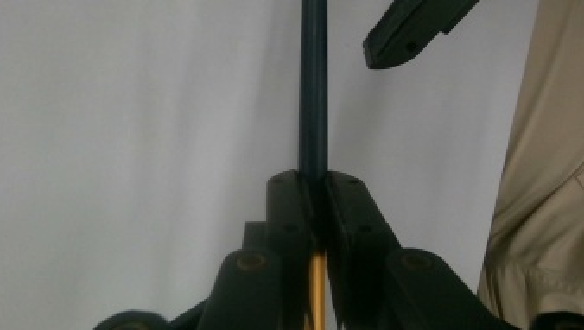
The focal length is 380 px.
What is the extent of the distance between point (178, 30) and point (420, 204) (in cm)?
14.8

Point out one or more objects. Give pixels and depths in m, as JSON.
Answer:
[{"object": "dark teal handle", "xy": [311, 76], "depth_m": 0.090}, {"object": "beige garment", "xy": [567, 213], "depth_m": 0.340}]

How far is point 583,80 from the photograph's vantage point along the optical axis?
32.6 centimetres

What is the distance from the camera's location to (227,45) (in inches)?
6.99

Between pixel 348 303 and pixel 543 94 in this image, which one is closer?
pixel 348 303

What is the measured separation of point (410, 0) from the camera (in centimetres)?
10.0

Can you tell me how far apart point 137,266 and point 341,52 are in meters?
0.142

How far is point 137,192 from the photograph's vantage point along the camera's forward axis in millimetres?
163

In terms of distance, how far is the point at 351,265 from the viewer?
6.9 cm

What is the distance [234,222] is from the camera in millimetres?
174

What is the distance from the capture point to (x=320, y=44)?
90mm

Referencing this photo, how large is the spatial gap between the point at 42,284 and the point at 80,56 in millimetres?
99

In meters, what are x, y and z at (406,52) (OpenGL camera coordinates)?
(0.030, 0.029, -0.101)

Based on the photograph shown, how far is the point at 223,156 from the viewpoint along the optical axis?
17.4cm

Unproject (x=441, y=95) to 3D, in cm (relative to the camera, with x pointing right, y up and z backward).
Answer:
(8.0, 3.7, -20.6)

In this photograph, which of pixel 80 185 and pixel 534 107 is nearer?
pixel 80 185

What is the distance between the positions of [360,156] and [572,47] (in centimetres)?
25.5

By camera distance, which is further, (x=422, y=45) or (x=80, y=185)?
(x=80, y=185)
